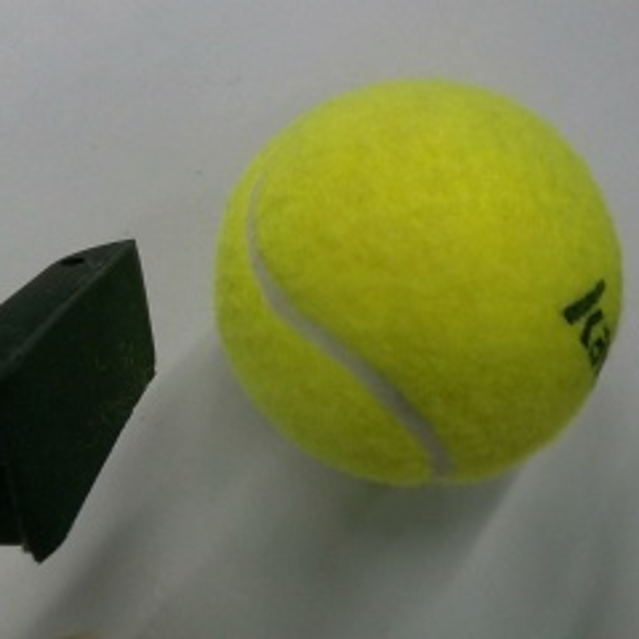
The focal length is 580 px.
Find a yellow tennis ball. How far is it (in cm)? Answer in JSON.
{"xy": [419, 280], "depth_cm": 6.9}
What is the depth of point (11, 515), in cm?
6.5
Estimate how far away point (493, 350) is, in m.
0.071
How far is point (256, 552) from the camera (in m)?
0.111
